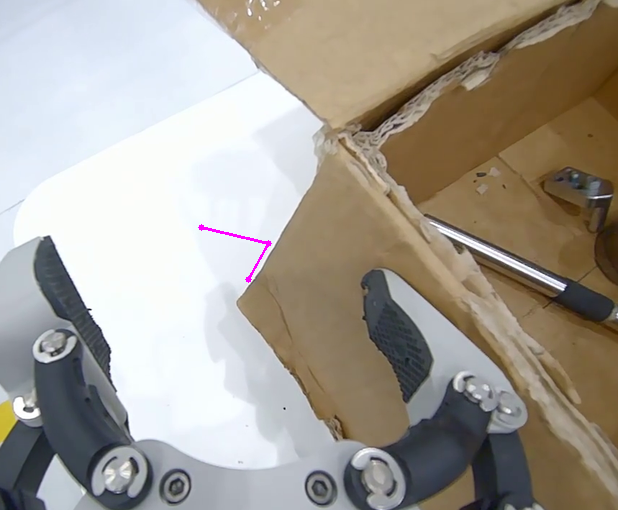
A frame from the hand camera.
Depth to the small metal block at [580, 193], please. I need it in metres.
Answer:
0.274m.
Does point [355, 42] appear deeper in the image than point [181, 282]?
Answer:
No.
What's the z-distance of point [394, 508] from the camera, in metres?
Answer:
0.059m.
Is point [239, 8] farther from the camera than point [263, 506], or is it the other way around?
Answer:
Point [239, 8].
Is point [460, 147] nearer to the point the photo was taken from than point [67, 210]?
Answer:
Yes.
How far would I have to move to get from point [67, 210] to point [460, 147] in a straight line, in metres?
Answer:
0.311m.
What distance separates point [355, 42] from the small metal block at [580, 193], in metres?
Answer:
0.229m.
